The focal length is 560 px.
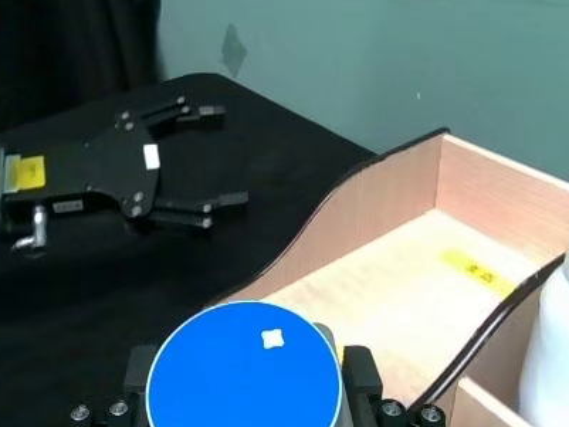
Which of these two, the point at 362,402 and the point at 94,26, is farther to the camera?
the point at 94,26

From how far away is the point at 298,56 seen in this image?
65.9 centimetres

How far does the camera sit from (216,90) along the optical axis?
0.774 metres

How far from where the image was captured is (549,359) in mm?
210

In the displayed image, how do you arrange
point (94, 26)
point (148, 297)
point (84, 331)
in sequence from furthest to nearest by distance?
point (94, 26) → point (148, 297) → point (84, 331)

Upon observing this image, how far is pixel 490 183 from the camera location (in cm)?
33.1

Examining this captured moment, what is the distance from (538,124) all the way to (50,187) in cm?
35.9

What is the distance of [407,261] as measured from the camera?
0.335m

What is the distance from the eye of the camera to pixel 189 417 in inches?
5.01

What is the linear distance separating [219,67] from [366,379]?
29.33 inches

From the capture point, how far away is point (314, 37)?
0.622 meters

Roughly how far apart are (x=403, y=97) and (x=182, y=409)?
0.468 m

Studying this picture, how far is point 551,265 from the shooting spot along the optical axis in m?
0.256

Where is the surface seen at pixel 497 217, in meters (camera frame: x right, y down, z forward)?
(0.122, 0.002, 0.337)

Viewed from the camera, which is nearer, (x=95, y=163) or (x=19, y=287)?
(x=95, y=163)

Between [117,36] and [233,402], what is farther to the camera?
[117,36]

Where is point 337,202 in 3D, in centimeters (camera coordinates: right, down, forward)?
(2.9, -0.7, 31.7)

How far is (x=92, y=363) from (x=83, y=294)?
77 mm

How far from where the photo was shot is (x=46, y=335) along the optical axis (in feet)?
1.352

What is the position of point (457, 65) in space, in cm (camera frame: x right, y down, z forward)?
(14.5, -12.5, 48.3)

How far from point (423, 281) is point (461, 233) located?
0.165 feet

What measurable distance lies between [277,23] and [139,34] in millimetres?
367

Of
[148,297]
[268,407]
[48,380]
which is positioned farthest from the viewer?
[148,297]
